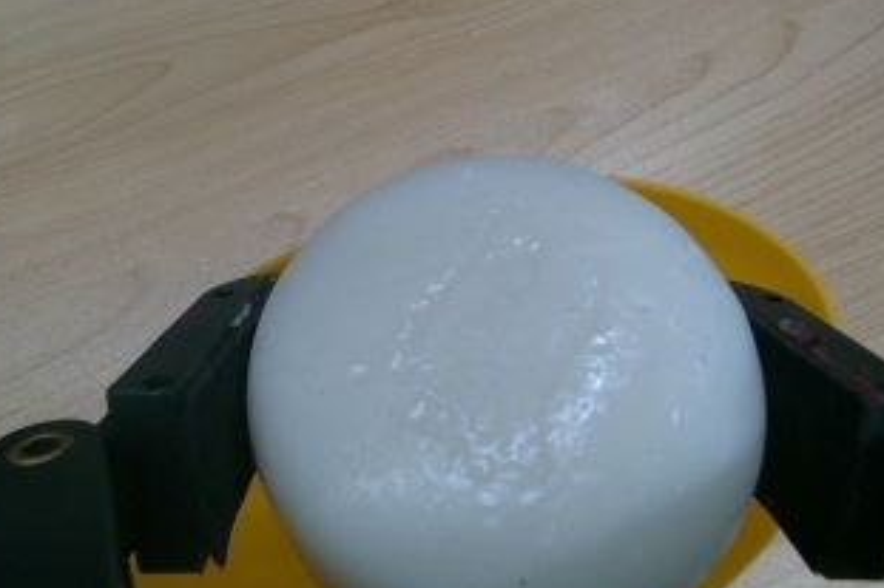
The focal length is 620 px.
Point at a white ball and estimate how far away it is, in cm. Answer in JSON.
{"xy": [507, 399], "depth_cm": 6.9}
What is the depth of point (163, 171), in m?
0.171
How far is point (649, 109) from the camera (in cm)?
18.4
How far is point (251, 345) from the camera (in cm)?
8.2
